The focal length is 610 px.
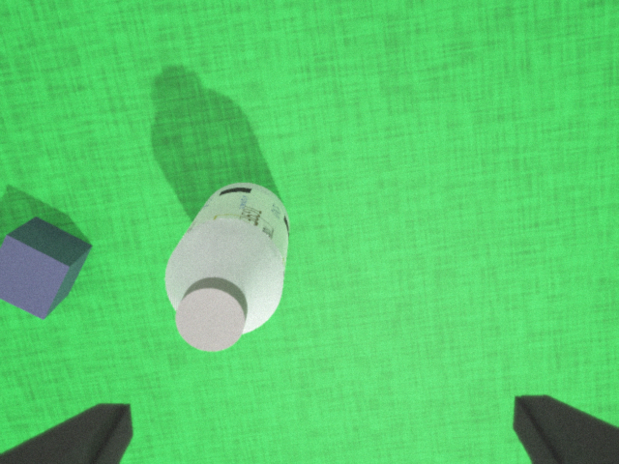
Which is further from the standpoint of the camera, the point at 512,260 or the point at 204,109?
the point at 512,260

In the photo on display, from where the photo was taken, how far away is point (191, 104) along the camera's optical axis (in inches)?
14.84

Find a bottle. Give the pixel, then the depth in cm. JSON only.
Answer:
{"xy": [229, 266], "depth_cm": 28.1}

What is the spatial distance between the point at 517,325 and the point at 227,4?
28.3 centimetres

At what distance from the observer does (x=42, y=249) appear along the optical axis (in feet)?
1.200

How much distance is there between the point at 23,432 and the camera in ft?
1.466

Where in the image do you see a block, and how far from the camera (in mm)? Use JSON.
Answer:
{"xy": [40, 266], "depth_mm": 365}

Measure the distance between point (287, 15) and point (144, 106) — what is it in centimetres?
10.4

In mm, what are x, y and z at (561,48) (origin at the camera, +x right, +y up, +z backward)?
(152, 110, -366)

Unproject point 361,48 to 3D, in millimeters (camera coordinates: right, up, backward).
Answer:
(31, 110, -367)

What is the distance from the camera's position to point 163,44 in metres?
0.367

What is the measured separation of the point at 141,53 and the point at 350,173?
0.147 m

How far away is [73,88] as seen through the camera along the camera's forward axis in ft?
1.228

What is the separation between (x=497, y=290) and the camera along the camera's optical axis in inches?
16.24

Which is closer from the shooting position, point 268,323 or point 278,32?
point 278,32

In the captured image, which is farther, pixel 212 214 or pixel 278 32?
pixel 278 32

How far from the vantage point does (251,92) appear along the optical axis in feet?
1.229

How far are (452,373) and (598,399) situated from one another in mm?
108

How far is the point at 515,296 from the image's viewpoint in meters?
0.414
